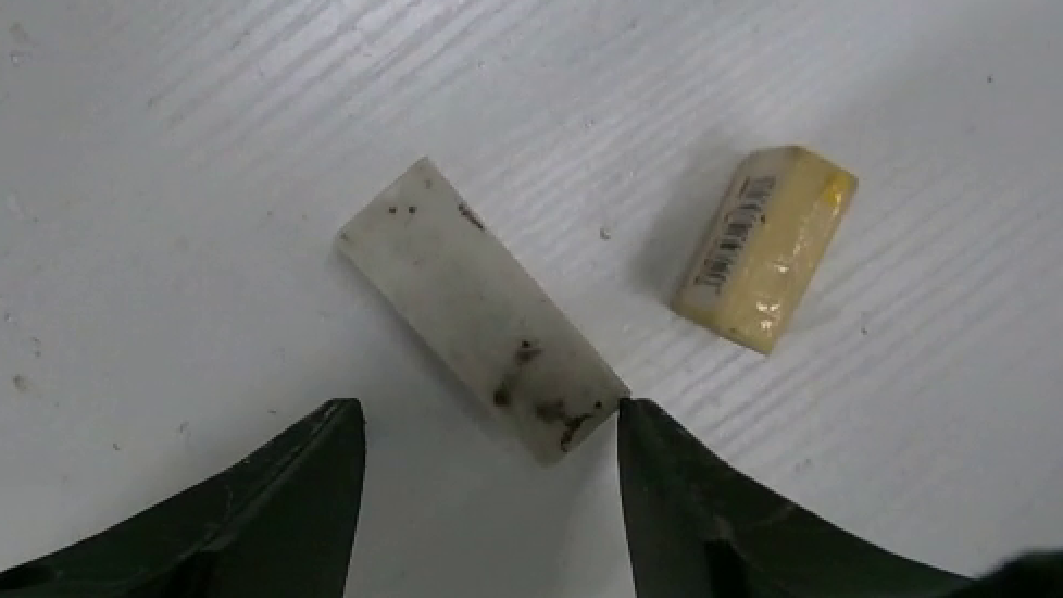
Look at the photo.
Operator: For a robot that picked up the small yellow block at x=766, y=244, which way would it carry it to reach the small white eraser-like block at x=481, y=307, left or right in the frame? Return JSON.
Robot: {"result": "left"}
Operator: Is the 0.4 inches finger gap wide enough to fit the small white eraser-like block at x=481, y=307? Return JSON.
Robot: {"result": false}
